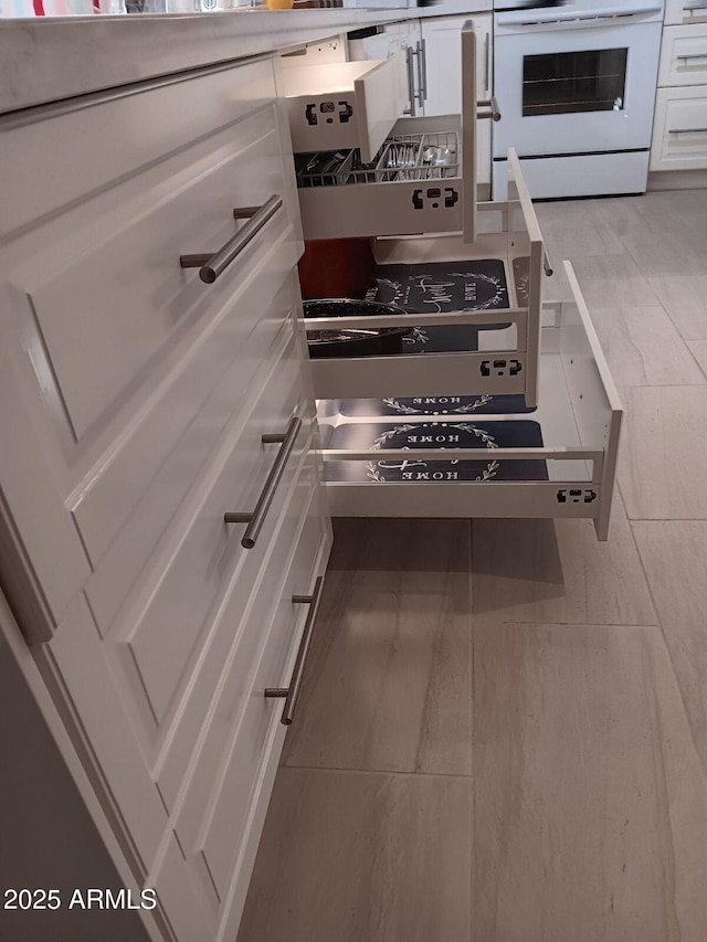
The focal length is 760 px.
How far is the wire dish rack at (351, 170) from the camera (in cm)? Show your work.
Edge pixels: (294, 165), (459, 154)
Real size ≈ 32.7 cm
Size in pixels = √((459 − 294)² + (165 − 154)²) = 165 px
Distance = focal length × real size / size in pixels = 760 × 32.7 / 165 = 150.6 cm
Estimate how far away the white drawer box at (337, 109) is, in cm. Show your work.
Edge pixels: (283, 94), (406, 94)
Real size ≈ 16.7 cm
Size in pixels = 406 − 283 = 123 px
Distance = focal length × real size / size in pixels = 760 × 16.7 / 123 = 103.2 cm
